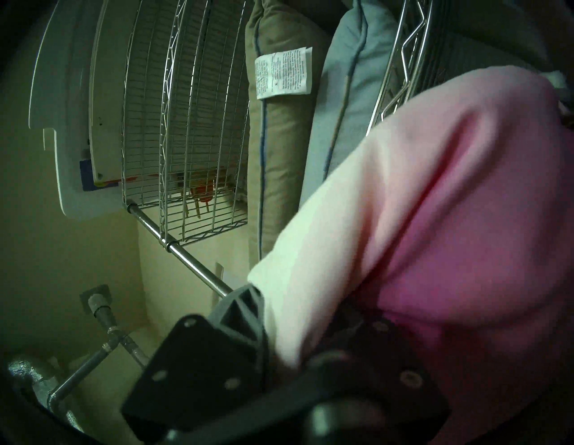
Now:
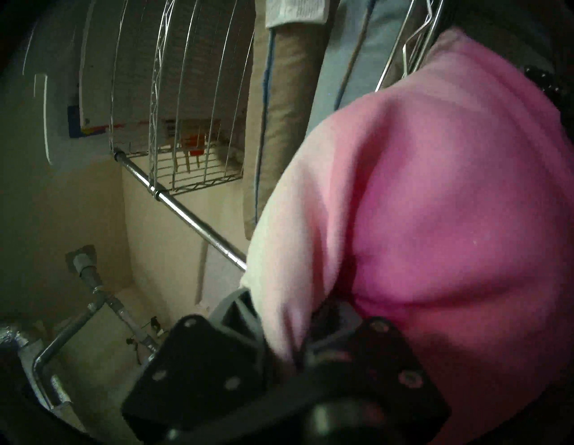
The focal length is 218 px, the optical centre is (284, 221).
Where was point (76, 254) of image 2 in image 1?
[90, 294]
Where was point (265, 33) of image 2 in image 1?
[257, 102]
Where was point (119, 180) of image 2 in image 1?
[132, 226]
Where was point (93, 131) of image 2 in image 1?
[106, 185]
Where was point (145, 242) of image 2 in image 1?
[158, 283]
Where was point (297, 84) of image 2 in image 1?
[290, 148]
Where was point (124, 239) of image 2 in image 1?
[138, 280]
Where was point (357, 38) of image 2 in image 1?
[340, 104]
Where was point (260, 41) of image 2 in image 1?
[254, 109]
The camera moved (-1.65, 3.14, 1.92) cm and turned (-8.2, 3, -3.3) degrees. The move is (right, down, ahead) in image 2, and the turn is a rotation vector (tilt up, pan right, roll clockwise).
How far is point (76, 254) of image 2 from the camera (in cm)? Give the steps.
Same point in image 1: (90, 294)
Lens distortion: too large to triangulate
Depth ≈ 169.5 cm
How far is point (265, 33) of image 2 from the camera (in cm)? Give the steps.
Same point in image 1: (257, 102)
Lens distortion: too large to triangulate
Depth ≈ 24.7 cm
